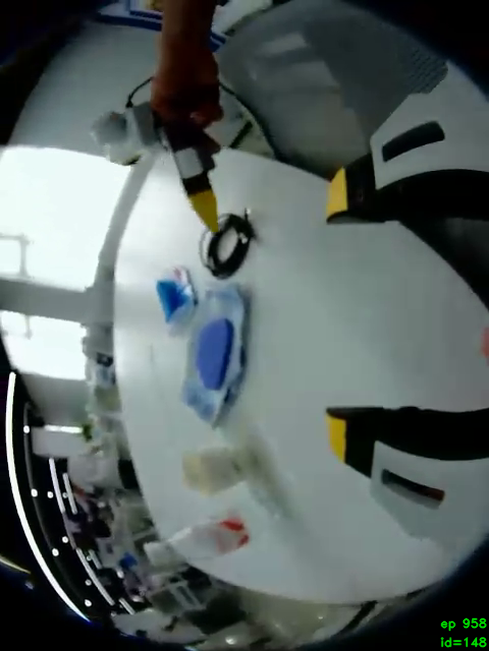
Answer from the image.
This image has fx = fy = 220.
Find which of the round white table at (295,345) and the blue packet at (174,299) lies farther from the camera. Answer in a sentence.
The blue packet is further.
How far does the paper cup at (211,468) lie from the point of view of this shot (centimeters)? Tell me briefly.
Looks like 20.0 cm.
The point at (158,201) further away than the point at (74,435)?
nope
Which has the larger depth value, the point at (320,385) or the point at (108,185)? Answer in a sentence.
The more distant is the point at (108,185).
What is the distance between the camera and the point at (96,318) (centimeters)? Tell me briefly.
135.6 cm, roughly.
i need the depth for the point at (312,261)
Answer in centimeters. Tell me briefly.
22.4 cm, roughly.
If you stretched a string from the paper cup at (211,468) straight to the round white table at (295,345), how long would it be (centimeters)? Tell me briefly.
Around 17.1 cm, point to point.
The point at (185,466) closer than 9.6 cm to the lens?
nope
